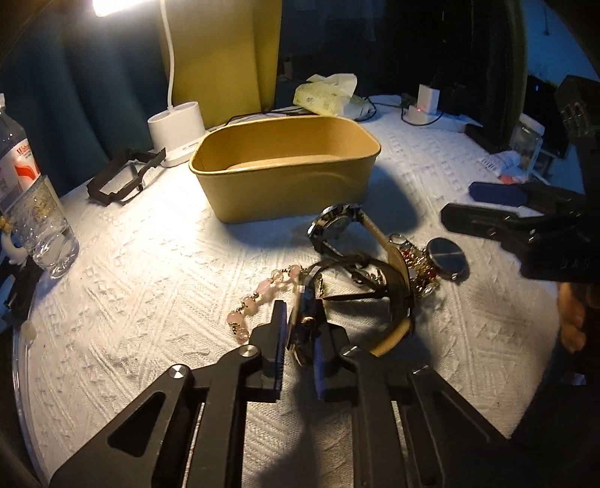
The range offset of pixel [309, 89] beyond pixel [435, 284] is 8.2 inches.
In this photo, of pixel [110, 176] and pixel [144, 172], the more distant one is pixel [110, 176].
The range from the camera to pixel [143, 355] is 4.5 inches.
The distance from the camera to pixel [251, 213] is 7.3 inches.
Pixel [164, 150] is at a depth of 10.4 inches.
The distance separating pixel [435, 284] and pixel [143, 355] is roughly 8.2 inches.
